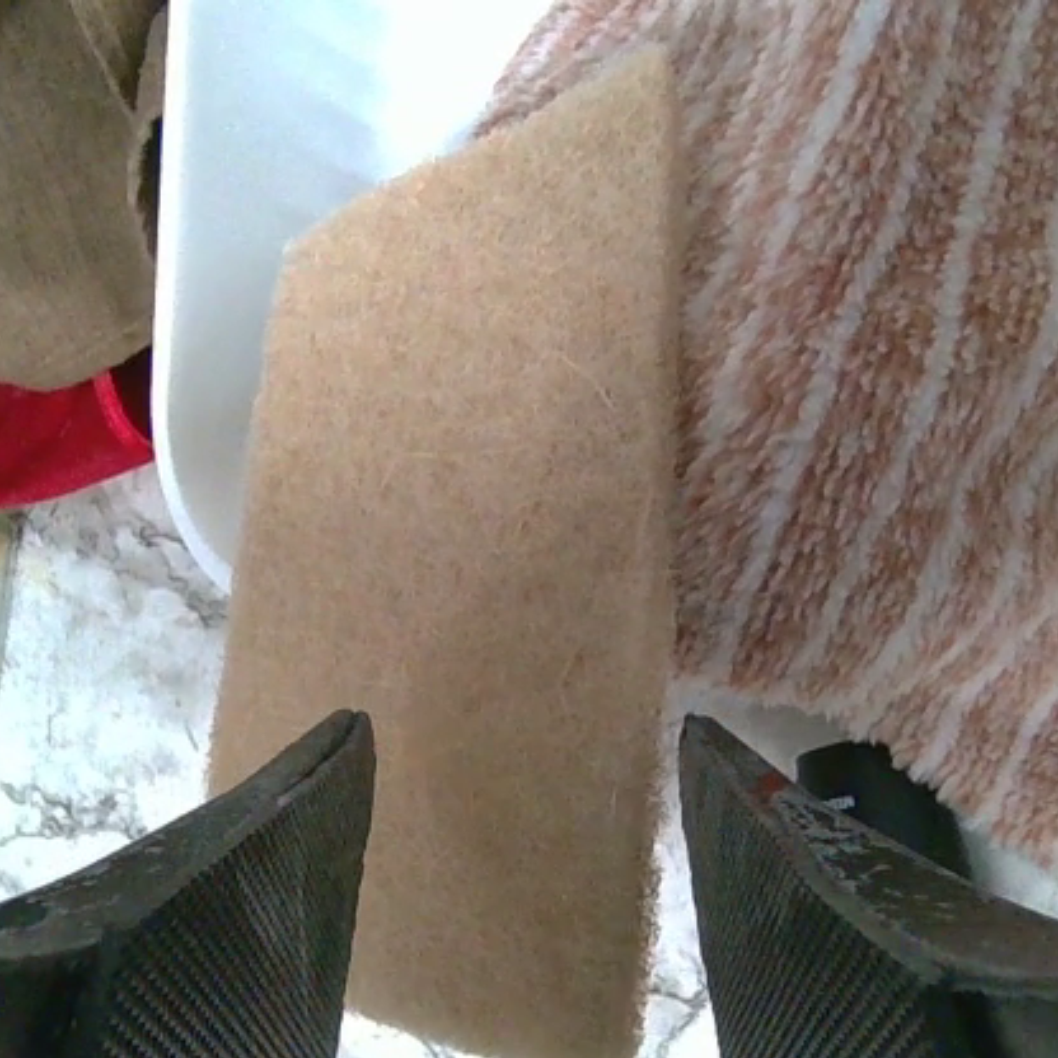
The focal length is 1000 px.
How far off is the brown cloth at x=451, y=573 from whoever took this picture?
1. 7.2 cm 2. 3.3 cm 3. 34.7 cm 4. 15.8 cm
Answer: 4. 15.8 cm
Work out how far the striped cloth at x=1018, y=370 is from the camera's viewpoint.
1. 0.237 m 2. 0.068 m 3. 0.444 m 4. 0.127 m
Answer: 4. 0.127 m
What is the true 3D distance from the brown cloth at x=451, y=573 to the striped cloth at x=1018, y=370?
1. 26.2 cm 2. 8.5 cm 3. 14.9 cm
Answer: 2. 8.5 cm
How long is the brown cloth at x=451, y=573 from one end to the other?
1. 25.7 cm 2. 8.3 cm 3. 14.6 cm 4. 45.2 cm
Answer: 3. 14.6 cm
